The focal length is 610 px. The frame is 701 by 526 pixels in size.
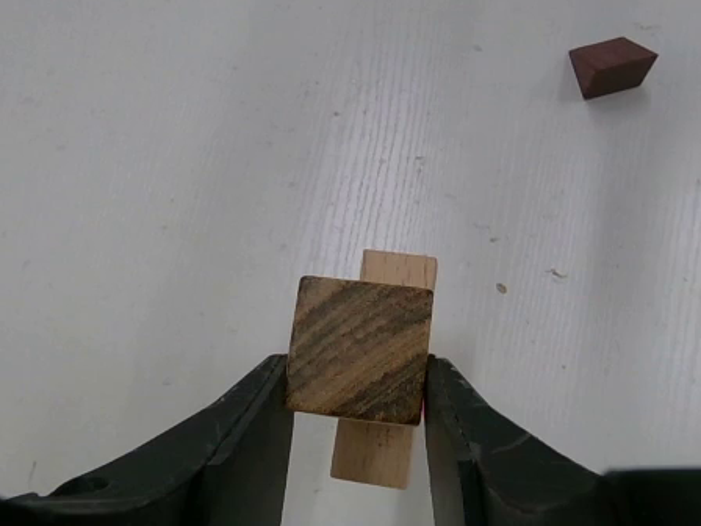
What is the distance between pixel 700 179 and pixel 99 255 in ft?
1.01

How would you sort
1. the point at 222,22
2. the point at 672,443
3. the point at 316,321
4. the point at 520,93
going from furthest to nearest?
1. the point at 222,22
2. the point at 520,93
3. the point at 672,443
4. the point at 316,321

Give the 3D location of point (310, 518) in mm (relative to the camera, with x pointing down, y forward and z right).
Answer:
(121, 282, -19)

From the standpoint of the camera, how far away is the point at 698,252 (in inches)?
11.20

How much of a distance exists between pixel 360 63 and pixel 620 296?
0.18 meters

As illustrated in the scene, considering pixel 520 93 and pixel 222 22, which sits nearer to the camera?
pixel 520 93

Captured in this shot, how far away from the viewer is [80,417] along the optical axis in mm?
311

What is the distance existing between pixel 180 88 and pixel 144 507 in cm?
31.8

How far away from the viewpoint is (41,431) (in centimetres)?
31.2

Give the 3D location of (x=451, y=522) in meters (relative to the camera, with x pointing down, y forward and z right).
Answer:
(0.039, 0.089, 0.015)

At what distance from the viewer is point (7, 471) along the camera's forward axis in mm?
309

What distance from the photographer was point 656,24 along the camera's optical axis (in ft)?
1.03

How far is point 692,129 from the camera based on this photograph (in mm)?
299

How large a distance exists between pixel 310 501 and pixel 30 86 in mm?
278

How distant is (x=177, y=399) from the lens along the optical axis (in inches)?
12.02

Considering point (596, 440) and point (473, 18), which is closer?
point (596, 440)

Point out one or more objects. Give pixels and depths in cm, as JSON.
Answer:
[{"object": "reddish-brown block", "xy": [612, 68], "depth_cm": 29.0}, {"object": "striped block", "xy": [360, 368], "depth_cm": 12.8}, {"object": "table", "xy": [110, 155], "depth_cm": 34.3}]

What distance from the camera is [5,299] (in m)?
0.33
